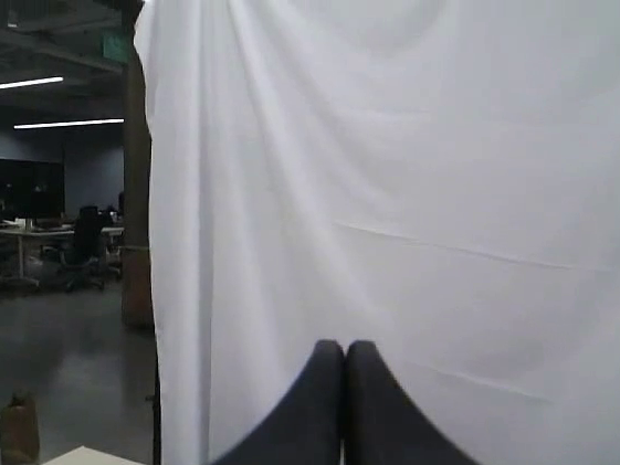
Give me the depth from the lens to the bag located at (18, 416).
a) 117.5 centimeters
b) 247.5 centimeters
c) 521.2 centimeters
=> b
